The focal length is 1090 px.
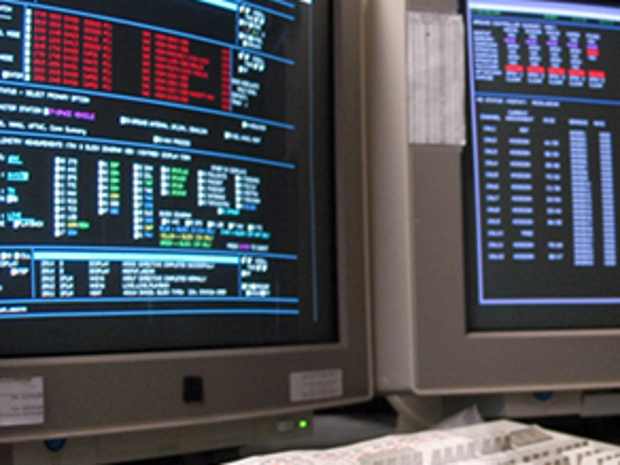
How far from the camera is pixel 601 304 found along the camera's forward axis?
3.87 ft

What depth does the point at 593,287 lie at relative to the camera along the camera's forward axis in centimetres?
118

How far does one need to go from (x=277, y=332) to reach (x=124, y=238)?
192 mm

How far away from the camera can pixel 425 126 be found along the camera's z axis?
1.14 metres

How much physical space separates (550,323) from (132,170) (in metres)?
0.49

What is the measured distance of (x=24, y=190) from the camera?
877 millimetres

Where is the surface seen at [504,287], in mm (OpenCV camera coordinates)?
(208, 59, 1153)

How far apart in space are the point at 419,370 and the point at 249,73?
34 cm

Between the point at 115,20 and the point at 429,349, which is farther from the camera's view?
the point at 429,349

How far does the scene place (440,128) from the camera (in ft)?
3.76

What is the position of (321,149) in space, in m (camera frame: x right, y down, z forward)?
(0.01, -0.08, 1.12)

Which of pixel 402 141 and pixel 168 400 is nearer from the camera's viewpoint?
pixel 168 400

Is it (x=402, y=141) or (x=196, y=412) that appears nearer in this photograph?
(x=196, y=412)

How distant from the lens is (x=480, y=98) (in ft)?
3.84

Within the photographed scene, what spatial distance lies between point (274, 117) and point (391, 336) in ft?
0.87

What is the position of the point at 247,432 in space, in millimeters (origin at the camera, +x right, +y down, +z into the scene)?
(-54, 185, 1044)

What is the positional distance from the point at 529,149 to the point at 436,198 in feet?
0.42

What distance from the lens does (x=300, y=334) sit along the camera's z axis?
1.07 meters

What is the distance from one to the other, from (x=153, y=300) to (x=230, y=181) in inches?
5.1

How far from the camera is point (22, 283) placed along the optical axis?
0.88m

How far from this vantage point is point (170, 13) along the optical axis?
0.98 m
